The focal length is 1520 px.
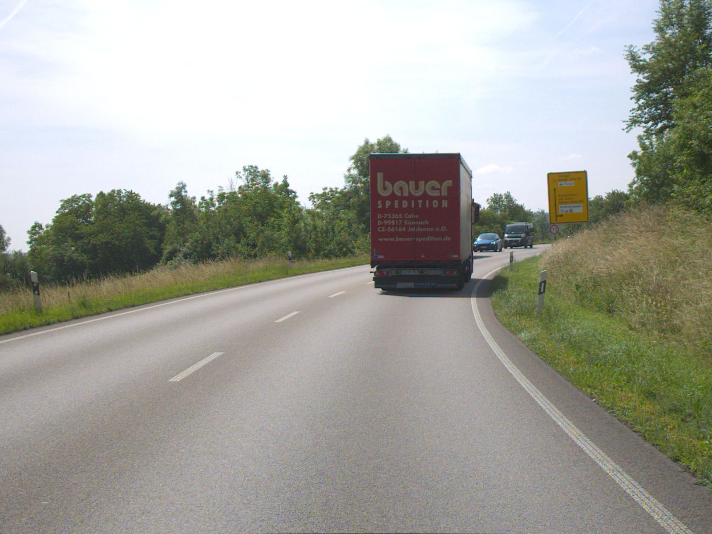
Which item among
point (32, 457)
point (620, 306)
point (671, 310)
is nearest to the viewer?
point (32, 457)

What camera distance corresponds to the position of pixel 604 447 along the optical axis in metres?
11.5

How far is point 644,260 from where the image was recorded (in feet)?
101

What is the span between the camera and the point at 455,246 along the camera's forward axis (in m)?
42.0

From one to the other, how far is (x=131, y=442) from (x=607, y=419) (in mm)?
4253

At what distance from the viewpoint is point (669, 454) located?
36.7 feet

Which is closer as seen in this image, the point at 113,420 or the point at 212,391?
the point at 113,420

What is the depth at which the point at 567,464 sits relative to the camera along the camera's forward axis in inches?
422

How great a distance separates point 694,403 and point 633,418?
49.0 inches

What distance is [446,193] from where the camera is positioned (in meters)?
41.9

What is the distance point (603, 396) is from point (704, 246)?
16.7m

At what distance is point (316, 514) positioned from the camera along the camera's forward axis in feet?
28.3

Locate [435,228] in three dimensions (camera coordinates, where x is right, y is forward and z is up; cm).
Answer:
(220, 4198, 107)

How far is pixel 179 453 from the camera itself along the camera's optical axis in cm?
1094

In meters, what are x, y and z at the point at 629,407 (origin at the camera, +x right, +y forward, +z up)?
(2.54, 14.17, -1.30)

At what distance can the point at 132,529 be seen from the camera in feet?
26.6

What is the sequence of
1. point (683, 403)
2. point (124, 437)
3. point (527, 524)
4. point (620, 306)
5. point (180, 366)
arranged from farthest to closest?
point (620, 306) > point (180, 366) > point (683, 403) > point (124, 437) > point (527, 524)

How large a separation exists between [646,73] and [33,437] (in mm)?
32602

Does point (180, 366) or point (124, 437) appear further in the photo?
point (180, 366)

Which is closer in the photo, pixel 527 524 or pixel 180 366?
pixel 527 524

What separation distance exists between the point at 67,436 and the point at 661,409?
5284 mm

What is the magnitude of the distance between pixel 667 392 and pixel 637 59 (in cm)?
2832

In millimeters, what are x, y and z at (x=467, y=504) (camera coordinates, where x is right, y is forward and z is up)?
(649, 8899, -1380)
